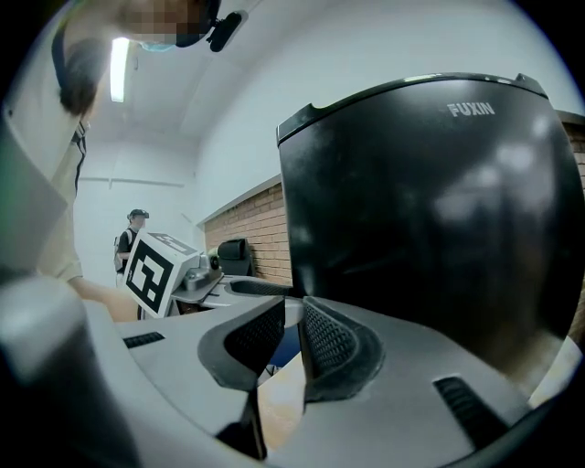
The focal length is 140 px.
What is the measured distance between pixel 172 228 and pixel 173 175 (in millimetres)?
937

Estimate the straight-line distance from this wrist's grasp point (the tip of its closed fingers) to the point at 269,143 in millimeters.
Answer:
952

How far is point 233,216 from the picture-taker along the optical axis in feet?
4.526

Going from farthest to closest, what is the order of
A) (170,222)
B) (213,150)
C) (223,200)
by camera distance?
(170,222)
(213,150)
(223,200)

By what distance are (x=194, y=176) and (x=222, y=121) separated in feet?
4.175

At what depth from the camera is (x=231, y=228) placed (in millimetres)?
1419

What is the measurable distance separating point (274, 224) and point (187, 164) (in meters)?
2.449

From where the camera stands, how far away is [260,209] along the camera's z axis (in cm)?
108.3

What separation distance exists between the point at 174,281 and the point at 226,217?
1.552 meters

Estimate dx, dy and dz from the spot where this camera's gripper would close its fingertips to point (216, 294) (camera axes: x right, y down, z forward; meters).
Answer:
(-0.076, 0.018, 0.025)

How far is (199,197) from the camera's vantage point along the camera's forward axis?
1894 mm

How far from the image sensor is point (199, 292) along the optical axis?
12.3 cm

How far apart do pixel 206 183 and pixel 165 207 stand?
3.117 feet

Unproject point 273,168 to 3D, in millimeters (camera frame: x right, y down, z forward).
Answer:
(-115, -369, 790)

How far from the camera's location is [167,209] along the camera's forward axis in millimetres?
1817

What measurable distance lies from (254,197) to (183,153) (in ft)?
7.481

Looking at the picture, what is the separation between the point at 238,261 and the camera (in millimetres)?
1025

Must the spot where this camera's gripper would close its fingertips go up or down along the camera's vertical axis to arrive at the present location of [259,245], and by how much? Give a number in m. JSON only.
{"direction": "down", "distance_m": 0.073}

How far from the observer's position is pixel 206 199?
1.653 metres

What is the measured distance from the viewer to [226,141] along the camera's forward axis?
4.173 feet

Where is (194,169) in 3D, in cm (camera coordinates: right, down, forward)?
(-186.2, -113.9, 216.8)

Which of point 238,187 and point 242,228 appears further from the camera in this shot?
point 242,228

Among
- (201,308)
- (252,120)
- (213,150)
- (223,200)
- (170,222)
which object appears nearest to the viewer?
(201,308)

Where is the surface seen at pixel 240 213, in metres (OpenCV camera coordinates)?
(-0.500, -0.158, 1.277)
